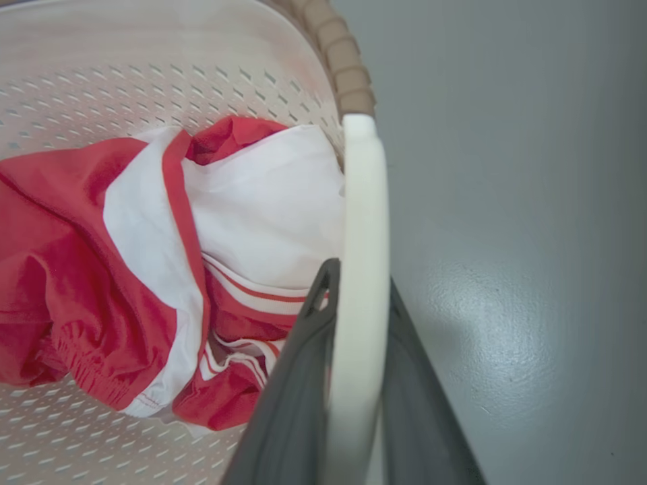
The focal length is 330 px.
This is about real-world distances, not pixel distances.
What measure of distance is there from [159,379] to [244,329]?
5.5 centimetres

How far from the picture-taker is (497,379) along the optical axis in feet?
0.660

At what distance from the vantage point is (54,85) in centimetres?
15.8

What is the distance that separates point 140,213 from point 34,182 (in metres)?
0.080

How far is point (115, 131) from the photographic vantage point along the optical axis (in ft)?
0.643

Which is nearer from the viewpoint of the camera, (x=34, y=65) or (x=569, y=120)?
(x=34, y=65)

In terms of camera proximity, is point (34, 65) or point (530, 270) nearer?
point (34, 65)

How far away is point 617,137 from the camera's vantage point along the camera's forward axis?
19.8cm

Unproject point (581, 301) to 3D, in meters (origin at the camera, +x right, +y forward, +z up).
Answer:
(0.165, 0.198, -0.038)

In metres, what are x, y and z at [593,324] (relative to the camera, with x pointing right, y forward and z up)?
(0.169, 0.194, -0.051)

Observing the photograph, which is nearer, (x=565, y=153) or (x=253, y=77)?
(x=253, y=77)

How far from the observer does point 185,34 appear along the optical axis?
0.128 metres

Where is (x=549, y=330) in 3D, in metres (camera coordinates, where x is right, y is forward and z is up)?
(0.144, 0.200, -0.056)

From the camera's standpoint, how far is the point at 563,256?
0.205m

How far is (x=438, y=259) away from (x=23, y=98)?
0.247m

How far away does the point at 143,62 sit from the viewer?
0.146 meters

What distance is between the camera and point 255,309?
0.169m

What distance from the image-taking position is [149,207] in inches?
6.41

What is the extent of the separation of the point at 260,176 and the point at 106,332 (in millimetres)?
116

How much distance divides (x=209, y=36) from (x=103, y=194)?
106 millimetres

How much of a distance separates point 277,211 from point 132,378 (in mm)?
117
